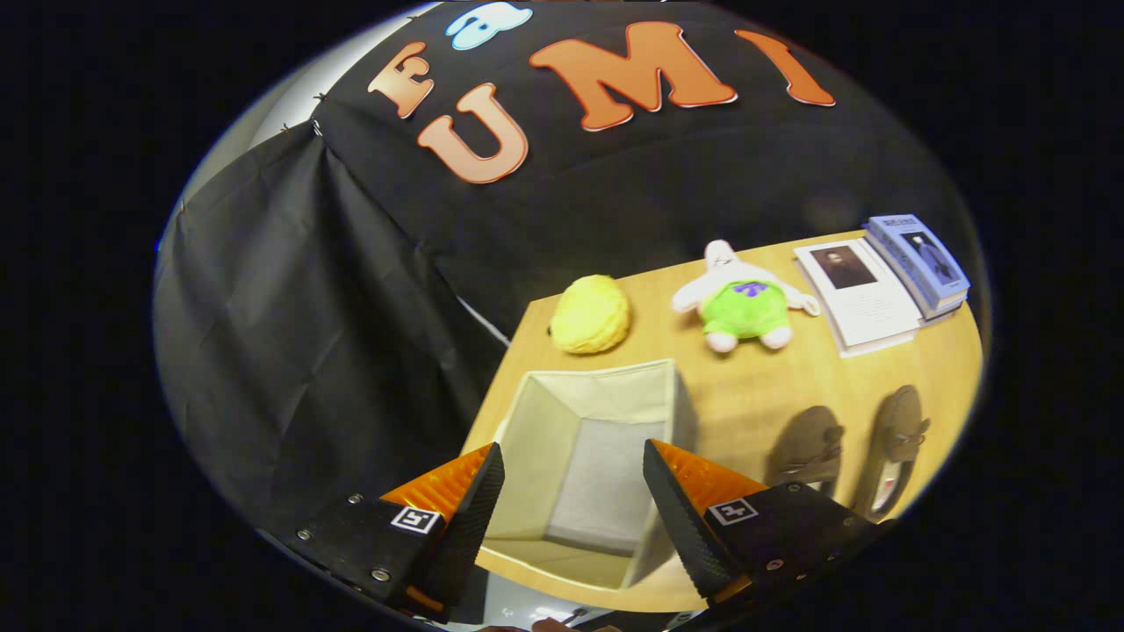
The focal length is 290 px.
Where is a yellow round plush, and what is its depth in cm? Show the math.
Pixel: (591, 313)
Edge pixels: (552, 315), (630, 315)
Apparent size = 630 - 552 = 78 px
True size ~ 14.7 cm
Distance from the camera = focal length * true size / apparent size = 290 * 14.7 / 78 = 54.7 cm
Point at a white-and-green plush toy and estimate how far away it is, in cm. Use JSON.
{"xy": [745, 300], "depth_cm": 34.8}
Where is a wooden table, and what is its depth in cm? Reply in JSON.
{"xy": [790, 377], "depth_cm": 32.4}
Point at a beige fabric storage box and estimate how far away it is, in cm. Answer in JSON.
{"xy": [606, 386], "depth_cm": 33.8}
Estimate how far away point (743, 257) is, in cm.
55.2
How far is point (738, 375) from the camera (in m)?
0.381
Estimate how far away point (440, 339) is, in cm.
92.4
